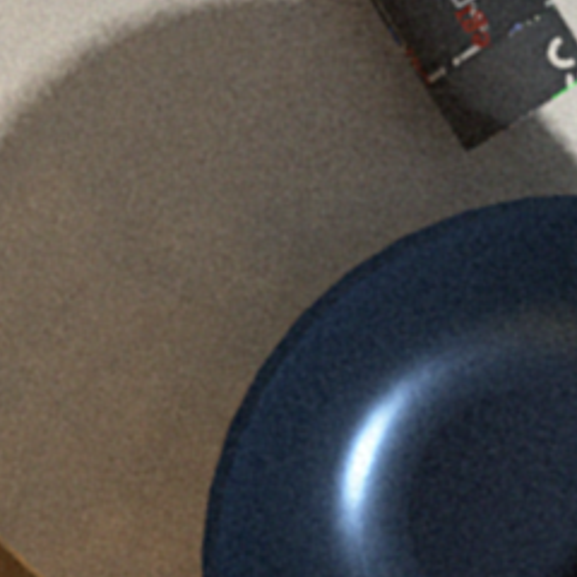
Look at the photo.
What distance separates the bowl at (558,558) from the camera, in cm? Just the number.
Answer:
26.8
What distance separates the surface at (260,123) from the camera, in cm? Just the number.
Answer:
26.6
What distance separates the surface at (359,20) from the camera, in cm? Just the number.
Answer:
26.4
